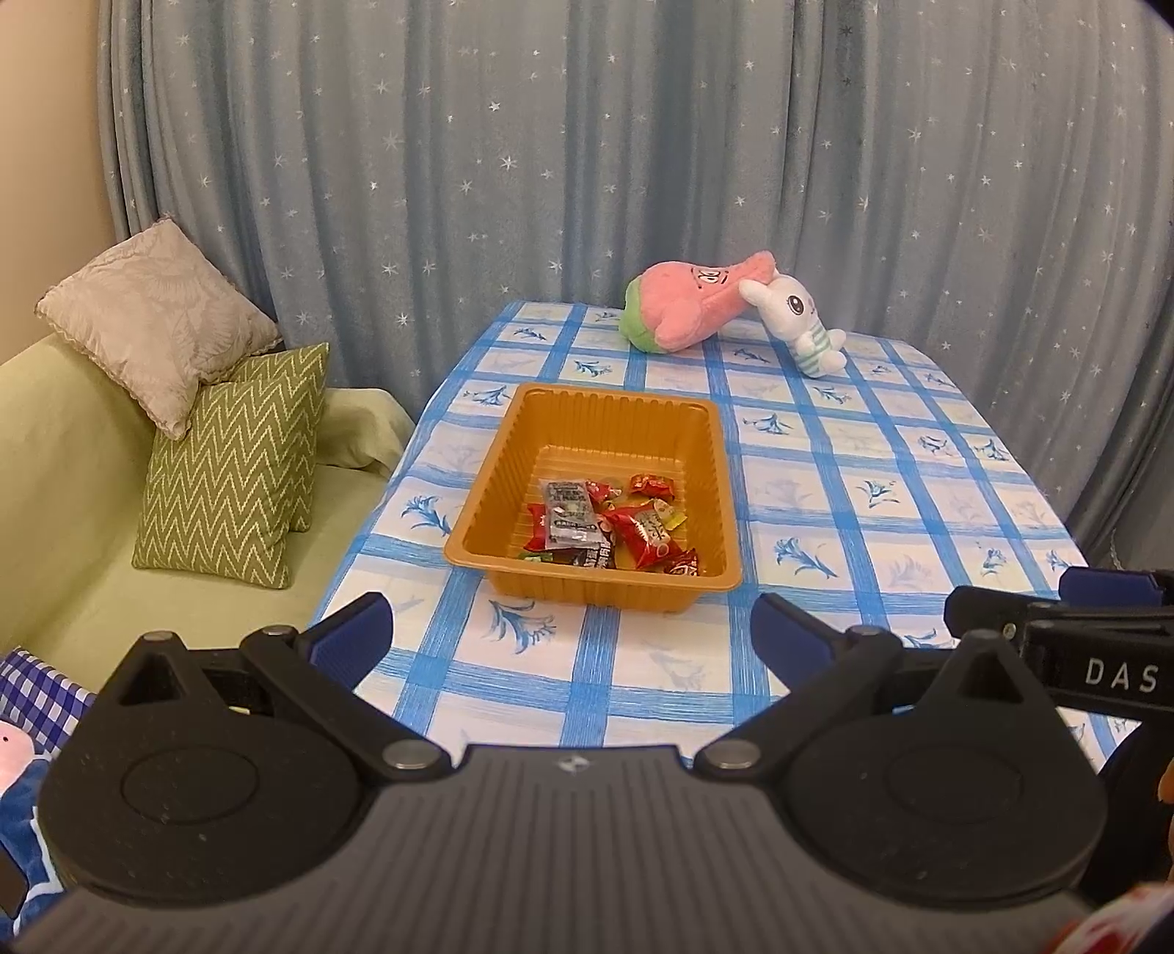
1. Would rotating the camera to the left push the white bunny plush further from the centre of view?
Yes.
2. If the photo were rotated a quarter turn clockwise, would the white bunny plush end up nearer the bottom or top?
Bottom.
